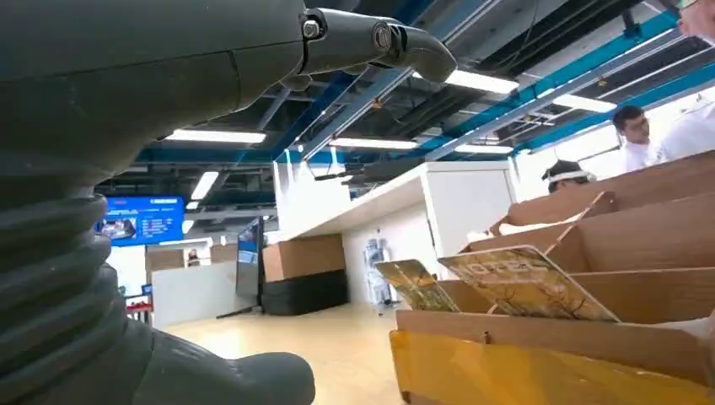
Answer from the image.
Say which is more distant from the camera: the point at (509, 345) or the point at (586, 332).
point at (509, 345)
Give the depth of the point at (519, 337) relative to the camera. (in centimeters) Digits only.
17.4
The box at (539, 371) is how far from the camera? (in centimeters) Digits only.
16.5
